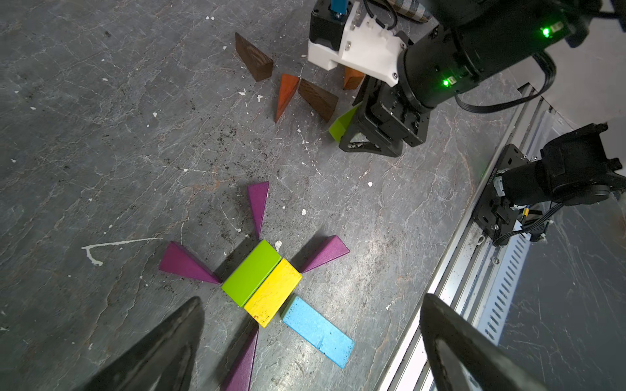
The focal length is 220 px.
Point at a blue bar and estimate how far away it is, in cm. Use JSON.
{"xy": [305, 321], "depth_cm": 24.2}
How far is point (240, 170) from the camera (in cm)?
28.1
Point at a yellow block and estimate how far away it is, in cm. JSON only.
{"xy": [264, 304], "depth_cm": 22.2}
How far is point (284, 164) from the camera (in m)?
0.300
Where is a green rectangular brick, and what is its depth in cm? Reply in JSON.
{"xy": [242, 284], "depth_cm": 22.1}
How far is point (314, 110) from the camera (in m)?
0.338
